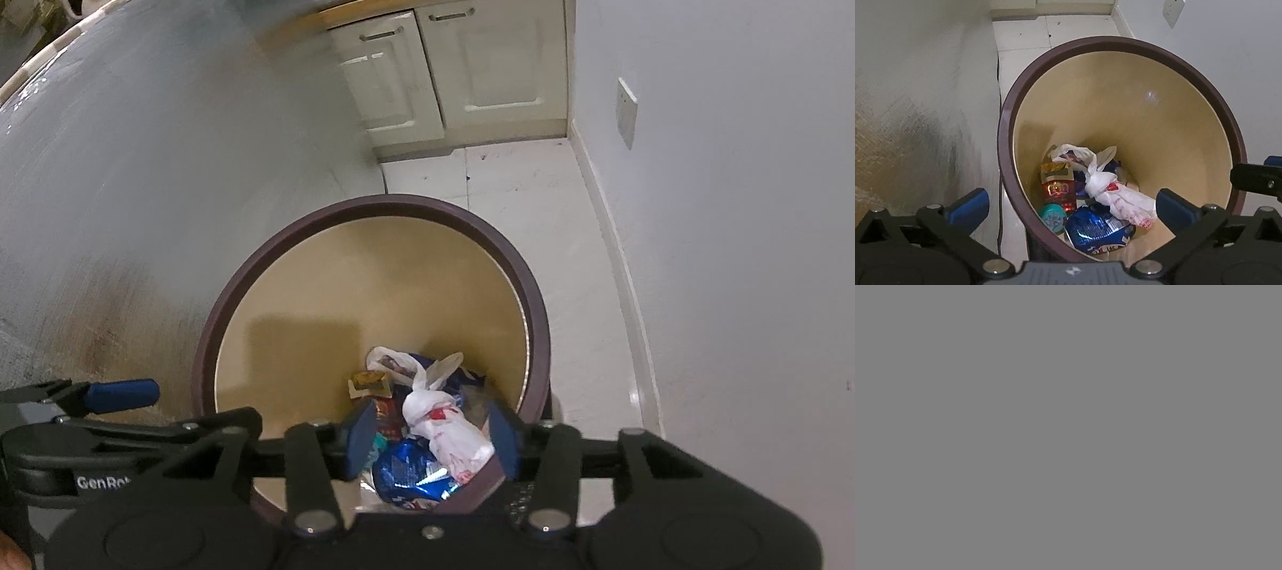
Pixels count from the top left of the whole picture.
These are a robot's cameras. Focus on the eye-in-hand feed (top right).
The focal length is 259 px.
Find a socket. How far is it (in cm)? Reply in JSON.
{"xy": [1173, 6], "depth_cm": 67.0}
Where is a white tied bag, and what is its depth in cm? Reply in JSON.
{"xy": [1118, 190], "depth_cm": 39.0}
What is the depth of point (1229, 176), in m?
0.23
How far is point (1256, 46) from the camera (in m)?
0.41
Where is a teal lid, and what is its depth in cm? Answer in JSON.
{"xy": [1052, 219], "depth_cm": 37.8}
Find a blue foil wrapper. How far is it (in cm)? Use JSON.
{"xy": [1101, 232], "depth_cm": 37.1}
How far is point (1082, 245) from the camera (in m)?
0.36
